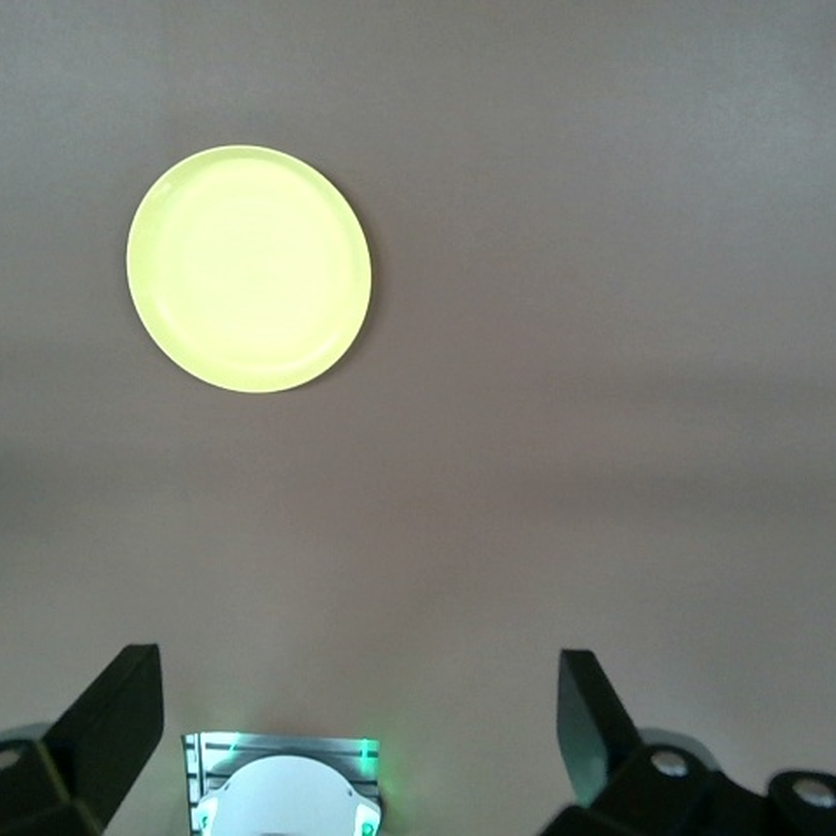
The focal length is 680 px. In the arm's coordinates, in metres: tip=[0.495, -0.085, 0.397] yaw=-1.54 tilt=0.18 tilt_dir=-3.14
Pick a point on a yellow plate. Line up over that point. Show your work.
Yellow plate: pixel (246, 260)
Spot straight below the gripper: (395, 349)
Gap right in the picture ~ -0.115 m
Gap up in the picture ~ 0.073 m
Picture right, in the arm's axes = (cos(yaw), sin(yaw)) = (cos(-1.54), sin(-1.54)) = (0.031, -1.000)
Picture up, in the arm's axes = (-sin(yaw), cos(yaw)) = (1.000, 0.031)
Move = gap right * picture right + gap up * picture up = -0.115 * (0.031, -1.000) + 0.073 * (1.000, 0.031) = (0.069, 0.117) m
Target = tip + move = (0.495, -0.085) + (0.069, 0.117) = (0.564, 0.032) m
Length of the move = sqrt(0.069**2 + 0.117**2) = 0.136 m
Lined up already (within 0.02 m)? 0.136 >= 0.02, so no
